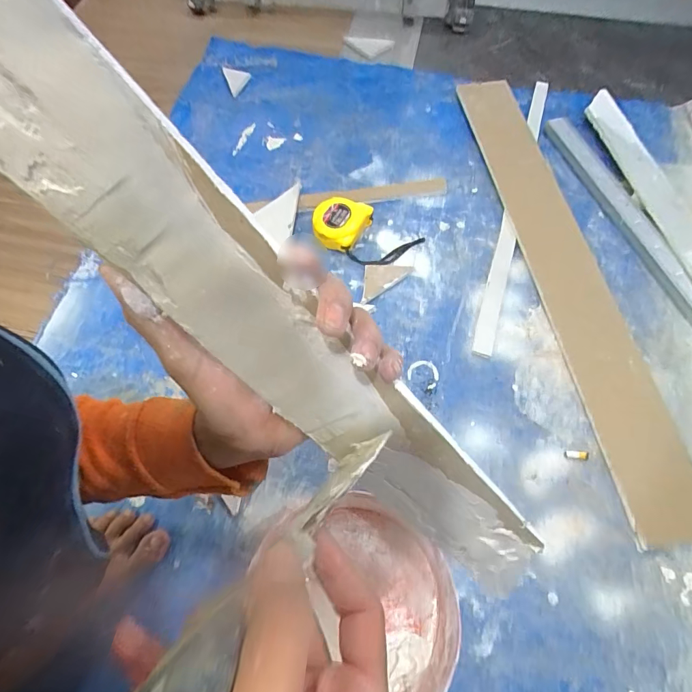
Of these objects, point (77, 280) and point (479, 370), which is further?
point (77, 280)

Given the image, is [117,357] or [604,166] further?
[604,166]

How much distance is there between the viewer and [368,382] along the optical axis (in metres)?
0.25

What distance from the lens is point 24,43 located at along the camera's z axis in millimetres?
158

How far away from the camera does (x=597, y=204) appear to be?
0.69 meters

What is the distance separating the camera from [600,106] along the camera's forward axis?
2.585ft

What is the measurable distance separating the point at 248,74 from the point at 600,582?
100.1 cm

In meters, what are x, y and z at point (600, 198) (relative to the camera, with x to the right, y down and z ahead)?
(0.411, -0.239, 0.685)

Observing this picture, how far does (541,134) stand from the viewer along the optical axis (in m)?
0.74

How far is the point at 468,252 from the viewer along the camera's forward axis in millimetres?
660

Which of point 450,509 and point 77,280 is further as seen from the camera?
point 77,280

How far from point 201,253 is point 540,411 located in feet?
1.59

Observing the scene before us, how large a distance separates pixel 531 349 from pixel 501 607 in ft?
1.03

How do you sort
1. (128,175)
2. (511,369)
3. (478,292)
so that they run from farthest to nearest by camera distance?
(478,292) → (511,369) → (128,175)

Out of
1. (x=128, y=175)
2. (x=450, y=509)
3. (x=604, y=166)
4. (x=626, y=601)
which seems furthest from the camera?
(x=604, y=166)

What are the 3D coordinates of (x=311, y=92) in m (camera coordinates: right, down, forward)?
(-0.068, -0.499, 0.835)

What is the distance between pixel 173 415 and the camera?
0.28 m

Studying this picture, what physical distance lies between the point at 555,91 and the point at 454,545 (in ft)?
2.98

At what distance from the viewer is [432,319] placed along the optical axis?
23.56 inches

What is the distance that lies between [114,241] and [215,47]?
912 mm

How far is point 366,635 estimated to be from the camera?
0.18 metres

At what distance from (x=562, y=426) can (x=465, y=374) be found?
5.30 inches

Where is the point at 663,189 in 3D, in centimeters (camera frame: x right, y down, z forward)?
(51.2, -25.3, 68.4)
